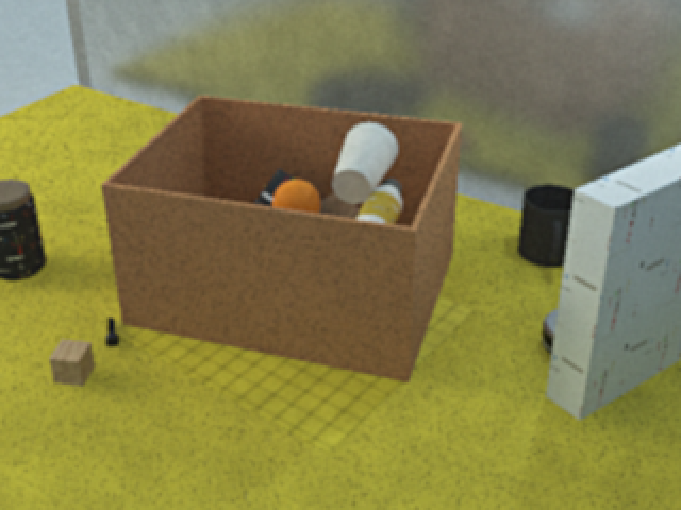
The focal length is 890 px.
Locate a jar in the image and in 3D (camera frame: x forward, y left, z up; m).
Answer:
[11, 230], at (1.260, 0.475, 0.035)

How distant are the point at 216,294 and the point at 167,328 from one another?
4.16 inches

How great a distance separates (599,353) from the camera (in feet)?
3.388

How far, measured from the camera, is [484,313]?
124.9cm

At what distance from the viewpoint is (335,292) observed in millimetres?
1085

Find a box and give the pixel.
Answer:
(630,275)

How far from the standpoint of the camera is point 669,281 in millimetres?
1059

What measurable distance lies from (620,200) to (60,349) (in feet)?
2.250

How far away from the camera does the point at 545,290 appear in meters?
1.296

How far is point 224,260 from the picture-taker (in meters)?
1.108

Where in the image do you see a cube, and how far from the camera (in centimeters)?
(71, 362), 109.7 centimeters

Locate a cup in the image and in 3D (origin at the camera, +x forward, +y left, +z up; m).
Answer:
[364, 162], at (1.167, -0.031, 0.121)

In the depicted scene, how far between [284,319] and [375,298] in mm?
131

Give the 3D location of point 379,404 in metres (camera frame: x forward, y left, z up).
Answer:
(1.094, -0.046, -0.179)

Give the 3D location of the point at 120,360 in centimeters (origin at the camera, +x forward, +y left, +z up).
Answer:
(116.0, 28.8, -13.7)

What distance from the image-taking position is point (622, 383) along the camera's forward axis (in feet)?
3.608

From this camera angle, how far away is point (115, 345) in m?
1.177
